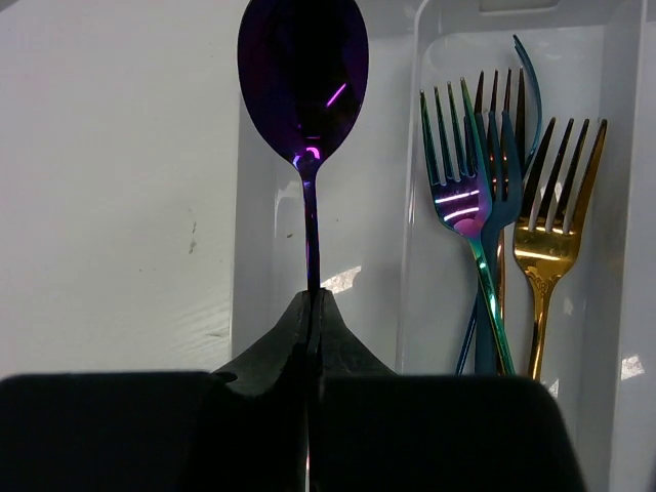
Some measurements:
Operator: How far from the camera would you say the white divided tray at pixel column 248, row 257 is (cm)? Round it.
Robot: It's 22 cm away.
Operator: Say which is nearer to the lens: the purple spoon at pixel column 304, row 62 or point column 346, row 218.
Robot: Should be the purple spoon at pixel column 304, row 62.
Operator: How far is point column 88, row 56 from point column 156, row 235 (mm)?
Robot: Looks like 123 mm.
